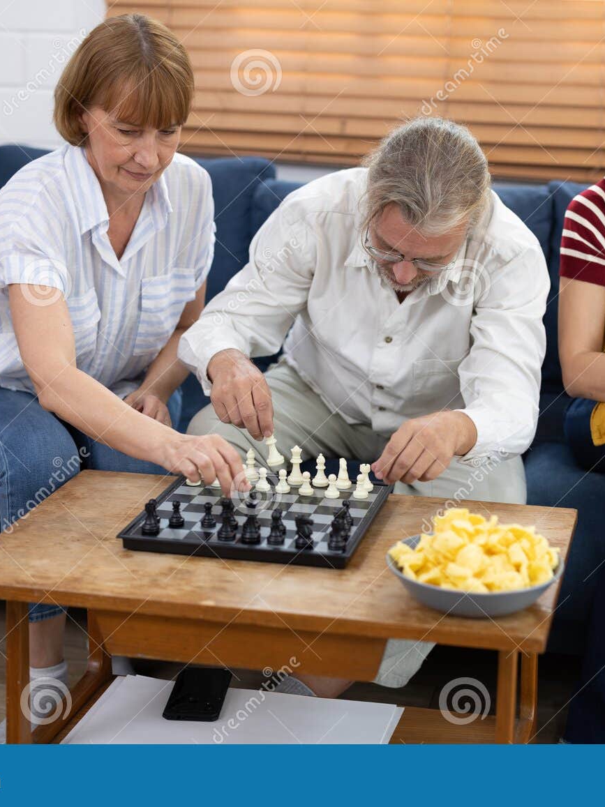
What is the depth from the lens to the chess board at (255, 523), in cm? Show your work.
Edge pixels: (130, 521), (371, 526)
True size across the line of sight ≈ 32.2 cm
Apparent size = √((371 − 130)² + (526 − 521)²) = 241 px
Focal length ≈ 1130 px
Distance from the camera = focal length × true size / apparent size = 1130 × 32.2 / 241 = 151.0 cm
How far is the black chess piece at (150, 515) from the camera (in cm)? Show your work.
Edge pixels: (150, 499), (152, 536)
True size across the line of sight ≈ 4.8 cm
Apparent size = √((152 − 150)² + (536 − 499)²) = 37 px
Distance from the camera = focal length × true size / apparent size = 1130 × 4.8 / 37 = 146.6 cm
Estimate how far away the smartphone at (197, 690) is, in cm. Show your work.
Edge pixels: (163, 717), (231, 673)
True size across the line of sight ≈ 11.9 cm
Apparent size = √((231 − 163)² + (717 − 673)²) = 81 px
Distance from the camera = focal length × true size / apparent size = 1130 × 11.9 / 81 = 166.0 cm
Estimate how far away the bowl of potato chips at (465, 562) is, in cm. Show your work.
Edge pixels: (395, 543), (550, 586)
True size across the line of sight ≈ 18.8 cm
Apparent size = √((550 − 395)² + (586 − 543)²) = 161 px
Distance from the camera = focal length × true size / apparent size = 1130 × 18.8 / 161 = 132.0 cm
